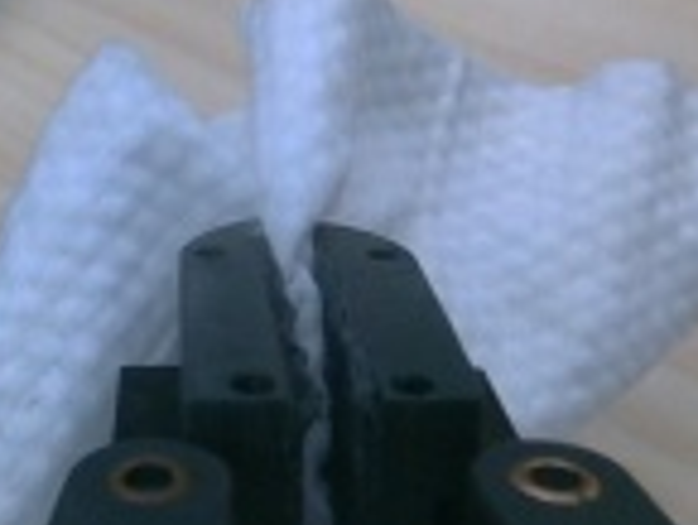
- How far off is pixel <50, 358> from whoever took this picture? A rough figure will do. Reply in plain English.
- From the viewpoint of this photo, pixel <50, 358> is 4 inches away.
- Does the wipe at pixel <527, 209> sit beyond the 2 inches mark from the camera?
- Yep
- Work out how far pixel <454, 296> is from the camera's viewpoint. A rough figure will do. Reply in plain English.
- Pixel <454, 296> has a depth from the camera of 4 inches.
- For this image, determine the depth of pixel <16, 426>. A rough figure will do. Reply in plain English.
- Pixel <16, 426> lies at roughly 4 inches from the camera.
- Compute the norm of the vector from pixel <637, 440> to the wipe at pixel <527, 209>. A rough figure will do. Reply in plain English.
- The distance separating pixel <637, 440> and the wipe at pixel <527, 209> is roughly 3 inches.
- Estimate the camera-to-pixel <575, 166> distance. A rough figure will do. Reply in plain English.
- Relative to the camera, pixel <575, 166> sits at a depth of 4 inches.
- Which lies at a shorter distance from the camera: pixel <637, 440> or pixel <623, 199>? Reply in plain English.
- Looking at pixel <637, 440> and pixel <623, 199>, what sits nearer the lens is pixel <623, 199>.
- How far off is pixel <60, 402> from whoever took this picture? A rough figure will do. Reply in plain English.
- Pixel <60, 402> appears at a camera distance of 4 inches.
